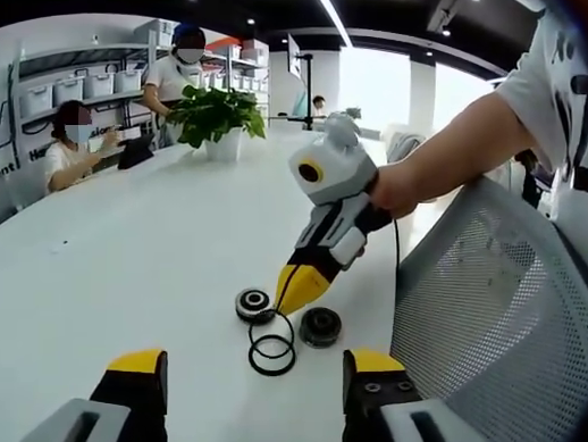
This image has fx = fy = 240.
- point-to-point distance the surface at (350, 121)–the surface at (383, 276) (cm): 21.4
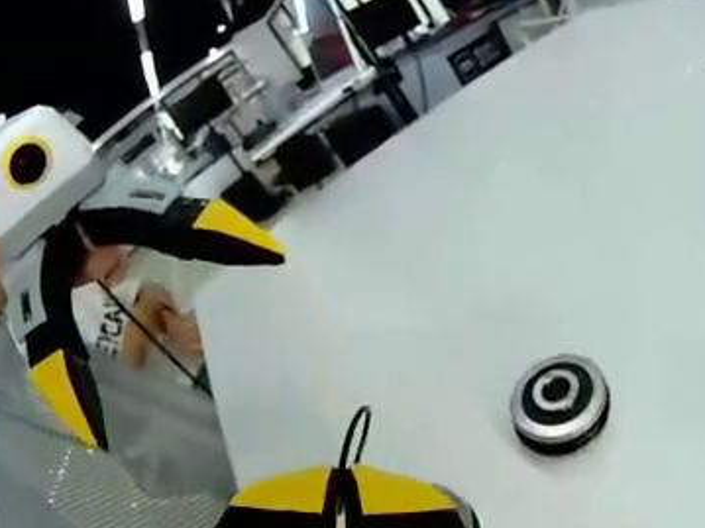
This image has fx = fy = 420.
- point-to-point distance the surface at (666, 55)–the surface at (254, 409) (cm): 60.0
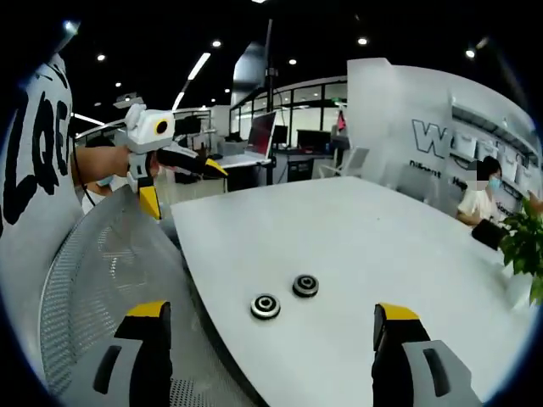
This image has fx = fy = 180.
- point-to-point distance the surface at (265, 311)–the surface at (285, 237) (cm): 21.9
